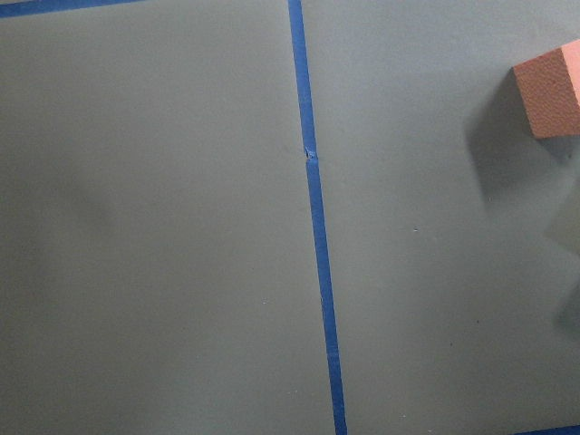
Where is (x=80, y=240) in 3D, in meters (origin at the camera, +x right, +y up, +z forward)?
(-0.166, -0.016, 0.333)

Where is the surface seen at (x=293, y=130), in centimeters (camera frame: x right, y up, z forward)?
(0.2, 7.0, 32.8)

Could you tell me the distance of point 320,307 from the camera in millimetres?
345

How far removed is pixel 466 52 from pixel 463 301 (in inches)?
7.80

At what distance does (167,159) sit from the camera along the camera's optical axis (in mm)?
328

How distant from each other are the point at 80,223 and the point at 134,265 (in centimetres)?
5.3

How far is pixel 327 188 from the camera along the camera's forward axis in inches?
13.16

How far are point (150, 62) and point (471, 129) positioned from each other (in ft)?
0.832

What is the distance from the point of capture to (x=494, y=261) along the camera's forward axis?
344mm

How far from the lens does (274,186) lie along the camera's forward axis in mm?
333

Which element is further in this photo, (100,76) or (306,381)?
(306,381)

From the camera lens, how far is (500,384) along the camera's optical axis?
0.356 m

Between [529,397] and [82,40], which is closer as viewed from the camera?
[82,40]

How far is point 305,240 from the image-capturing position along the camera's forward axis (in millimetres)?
338

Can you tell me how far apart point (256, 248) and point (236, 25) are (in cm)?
17.2

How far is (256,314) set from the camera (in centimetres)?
34.4

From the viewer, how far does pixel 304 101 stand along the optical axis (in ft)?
1.071

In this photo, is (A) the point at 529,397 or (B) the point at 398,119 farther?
(A) the point at 529,397

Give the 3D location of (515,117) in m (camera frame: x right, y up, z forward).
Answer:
(0.177, 0.081, 0.332)

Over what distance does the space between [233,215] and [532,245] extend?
0.244 m

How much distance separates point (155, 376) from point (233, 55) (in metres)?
0.264
